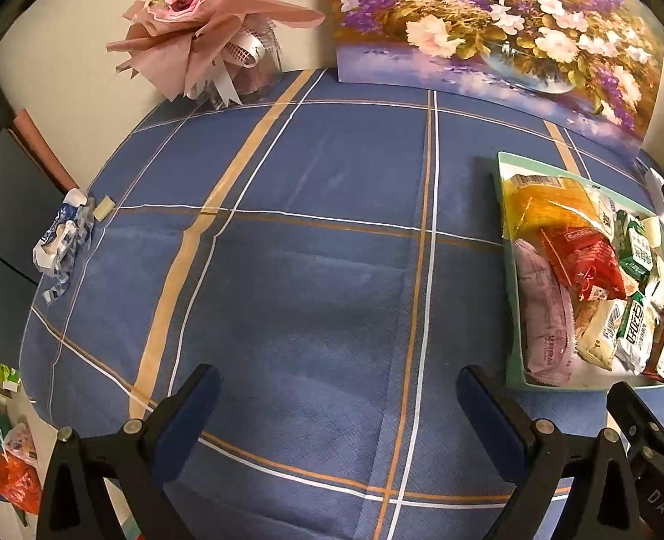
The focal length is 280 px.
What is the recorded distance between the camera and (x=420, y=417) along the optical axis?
0.17m

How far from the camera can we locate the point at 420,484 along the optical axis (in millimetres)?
141

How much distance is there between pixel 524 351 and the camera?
0.504 feet

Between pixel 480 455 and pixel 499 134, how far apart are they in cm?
36.8

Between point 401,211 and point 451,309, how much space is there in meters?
0.10

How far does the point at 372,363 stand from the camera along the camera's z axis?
188 mm

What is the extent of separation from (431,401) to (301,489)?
112 mm

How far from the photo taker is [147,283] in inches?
9.92

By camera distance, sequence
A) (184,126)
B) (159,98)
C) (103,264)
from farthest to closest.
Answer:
(159,98) → (184,126) → (103,264)

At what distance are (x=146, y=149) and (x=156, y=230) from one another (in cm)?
25.5

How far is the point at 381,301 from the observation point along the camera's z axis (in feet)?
0.69

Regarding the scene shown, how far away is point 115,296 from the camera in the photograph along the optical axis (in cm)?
25.2

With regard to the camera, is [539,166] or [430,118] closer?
[539,166]

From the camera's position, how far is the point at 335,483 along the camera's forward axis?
0.15 m

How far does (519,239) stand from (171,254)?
1.059 feet

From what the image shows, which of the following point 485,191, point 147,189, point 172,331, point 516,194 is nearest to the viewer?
point 516,194

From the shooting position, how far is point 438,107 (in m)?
0.33

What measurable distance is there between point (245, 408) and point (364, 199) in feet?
0.69

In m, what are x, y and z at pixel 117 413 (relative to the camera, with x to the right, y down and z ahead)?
(-0.213, 0.136, 0.187)

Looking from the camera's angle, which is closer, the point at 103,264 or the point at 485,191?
the point at 485,191

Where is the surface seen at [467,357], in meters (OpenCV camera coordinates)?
(0.098, 0.062, 0.179)

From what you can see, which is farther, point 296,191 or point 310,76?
point 310,76

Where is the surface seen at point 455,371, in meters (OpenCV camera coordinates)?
(0.088, 0.071, 0.176)
